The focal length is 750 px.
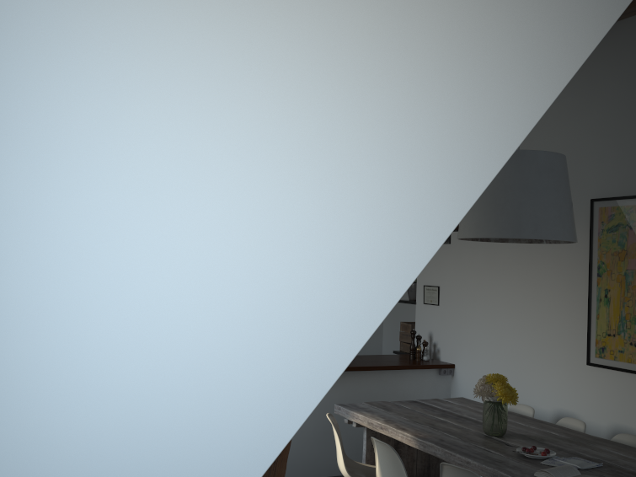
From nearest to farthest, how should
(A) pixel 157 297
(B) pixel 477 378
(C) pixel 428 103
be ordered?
(A) pixel 157 297, (C) pixel 428 103, (B) pixel 477 378

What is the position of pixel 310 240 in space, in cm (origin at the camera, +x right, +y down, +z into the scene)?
(-1, 0, 121)

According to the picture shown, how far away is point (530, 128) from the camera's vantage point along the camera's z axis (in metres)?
1.41

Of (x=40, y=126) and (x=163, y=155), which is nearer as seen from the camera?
(x=40, y=126)

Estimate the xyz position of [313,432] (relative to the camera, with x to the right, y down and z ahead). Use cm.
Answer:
(-4, 160, 616)

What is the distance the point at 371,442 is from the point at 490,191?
198 centimetres

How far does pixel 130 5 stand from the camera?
3.58 feet

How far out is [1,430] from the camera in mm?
1005

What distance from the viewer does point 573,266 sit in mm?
5514

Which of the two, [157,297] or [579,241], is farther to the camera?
[579,241]

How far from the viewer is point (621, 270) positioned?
508cm

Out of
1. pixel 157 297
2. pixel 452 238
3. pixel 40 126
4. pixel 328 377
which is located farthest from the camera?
pixel 452 238

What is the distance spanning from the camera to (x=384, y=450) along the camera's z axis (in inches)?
163

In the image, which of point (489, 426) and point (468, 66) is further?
point (489, 426)

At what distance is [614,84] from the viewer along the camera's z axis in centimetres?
525

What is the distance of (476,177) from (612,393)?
4.31m

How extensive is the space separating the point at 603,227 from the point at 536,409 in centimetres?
152

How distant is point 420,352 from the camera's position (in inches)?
271

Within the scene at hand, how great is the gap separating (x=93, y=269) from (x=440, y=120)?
2.13 ft

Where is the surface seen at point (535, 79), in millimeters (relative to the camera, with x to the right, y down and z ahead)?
(412, -301, 1422)

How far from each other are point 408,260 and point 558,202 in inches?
126

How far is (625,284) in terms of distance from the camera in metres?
5.04

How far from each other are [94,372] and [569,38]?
107 cm
